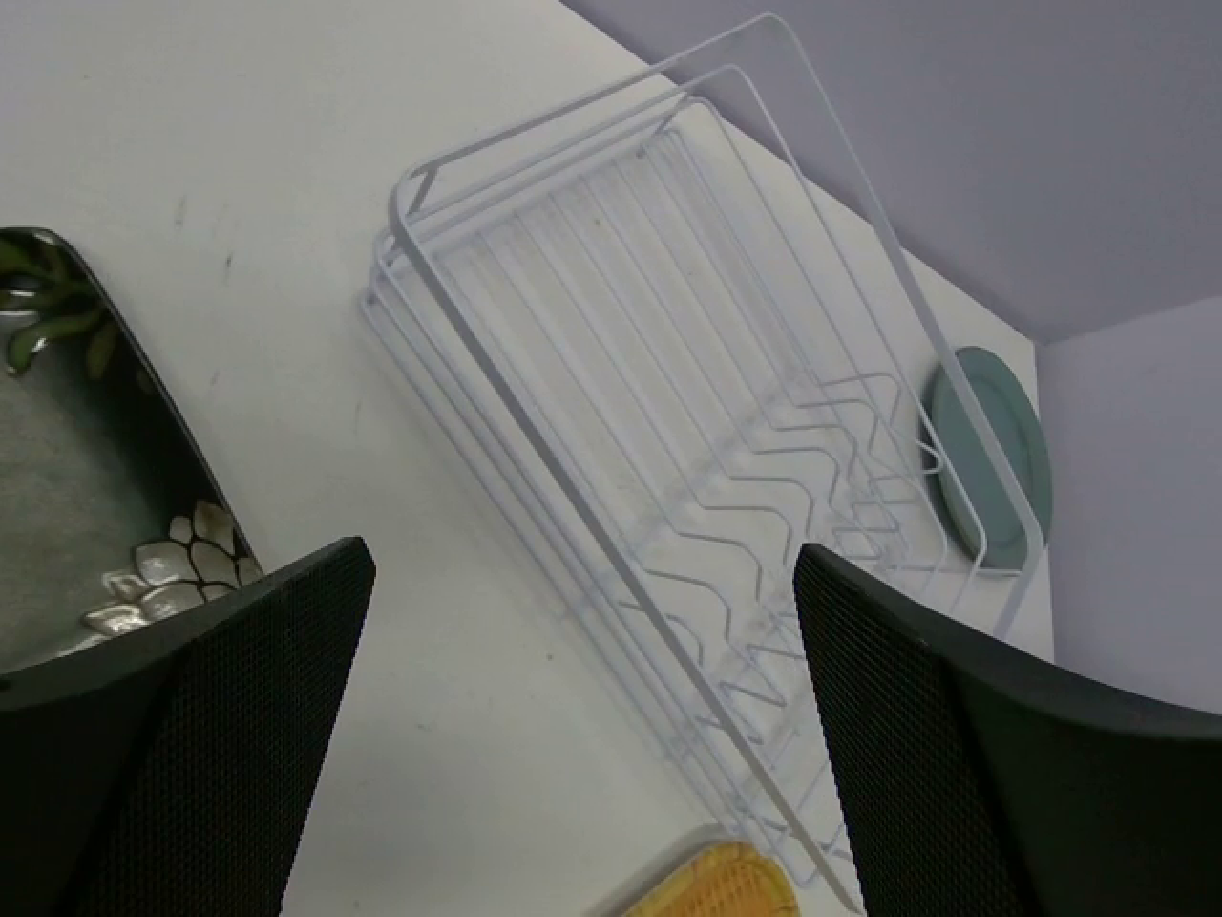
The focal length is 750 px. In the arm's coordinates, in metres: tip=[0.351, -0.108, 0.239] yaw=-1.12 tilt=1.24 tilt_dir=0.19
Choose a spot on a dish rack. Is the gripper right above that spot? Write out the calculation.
Dish rack: pixel (669, 352)
Where the gripper would land: (290, 611)
Offset right in the image ≈ 0.214 m
Offset up in the image ≈ 0.178 m
Image right, in the arm's axes = (cos(yaw), sin(yaw)) = (cos(-1.12), sin(-1.12)) = (0.436, -0.900)
Image up, in the arm's axes = (-sin(yaw), cos(yaw)) = (0.900, 0.436)
Move = offset right * image right + offset up * image up = 0.214 * (0.436, -0.900) + 0.178 * (0.900, 0.436) = (0.254, -0.115) m
Goal = tip + move = (0.351, -0.108) + (0.254, -0.115) = (0.605, -0.223) m
Distance to move = sqrt(0.254^2 + (-0.115)^2) = 0.279 m
Lined up (within 0.02 m)? 0.279 >= 0.02, so no
